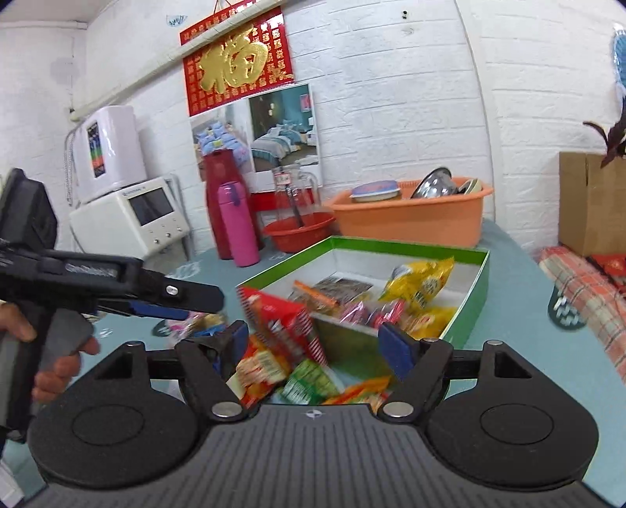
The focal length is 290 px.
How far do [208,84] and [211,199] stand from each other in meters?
0.372

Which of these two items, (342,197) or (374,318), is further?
(342,197)

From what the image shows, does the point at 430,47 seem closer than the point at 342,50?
Yes

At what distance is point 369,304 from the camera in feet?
1.016

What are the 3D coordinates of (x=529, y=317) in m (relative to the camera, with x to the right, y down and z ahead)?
(0.264, 0.078, 0.283)

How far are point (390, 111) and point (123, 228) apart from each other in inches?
31.86

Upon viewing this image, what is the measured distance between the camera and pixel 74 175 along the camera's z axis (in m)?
0.774

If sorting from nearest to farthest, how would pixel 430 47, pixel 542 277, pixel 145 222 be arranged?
1. pixel 542 277
2. pixel 430 47
3. pixel 145 222

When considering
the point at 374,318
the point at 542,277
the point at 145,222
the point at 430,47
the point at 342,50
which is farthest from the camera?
the point at 145,222

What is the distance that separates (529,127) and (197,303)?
0.807 meters

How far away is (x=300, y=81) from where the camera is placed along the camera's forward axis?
676 millimetres

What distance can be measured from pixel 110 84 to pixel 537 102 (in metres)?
1.467

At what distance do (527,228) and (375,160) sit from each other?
0.459 m

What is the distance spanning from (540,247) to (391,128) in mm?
533

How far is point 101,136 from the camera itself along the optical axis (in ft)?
2.195

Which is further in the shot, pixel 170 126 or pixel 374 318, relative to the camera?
pixel 170 126

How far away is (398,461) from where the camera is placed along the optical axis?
0.041 meters

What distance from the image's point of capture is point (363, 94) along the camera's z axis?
650 mm

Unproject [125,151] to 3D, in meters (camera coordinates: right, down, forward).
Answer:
(-0.603, -0.330, 0.741)

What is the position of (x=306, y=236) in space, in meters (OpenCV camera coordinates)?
(-0.022, -0.042, 0.659)

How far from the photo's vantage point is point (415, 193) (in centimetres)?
46.7

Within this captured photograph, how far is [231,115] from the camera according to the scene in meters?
0.743

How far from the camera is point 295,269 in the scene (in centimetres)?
46.0
